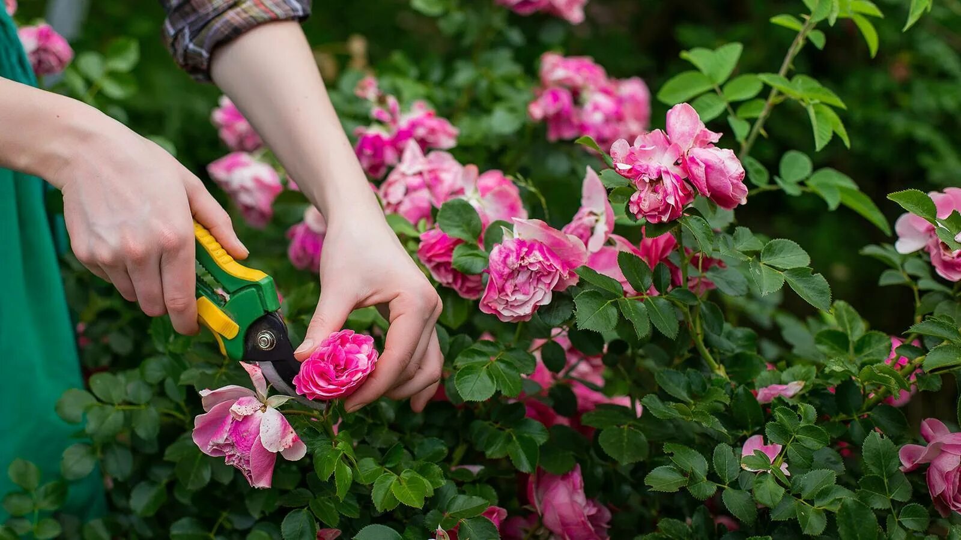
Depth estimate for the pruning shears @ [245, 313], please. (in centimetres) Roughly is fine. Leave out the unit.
72
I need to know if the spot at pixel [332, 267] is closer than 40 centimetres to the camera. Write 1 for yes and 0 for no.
0
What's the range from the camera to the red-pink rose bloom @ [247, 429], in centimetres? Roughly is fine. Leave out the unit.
70
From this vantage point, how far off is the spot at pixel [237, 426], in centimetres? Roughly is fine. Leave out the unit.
70
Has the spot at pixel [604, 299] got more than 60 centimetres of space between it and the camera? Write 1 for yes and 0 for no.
1
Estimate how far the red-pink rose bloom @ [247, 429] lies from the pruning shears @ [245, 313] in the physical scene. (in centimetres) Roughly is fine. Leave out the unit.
7
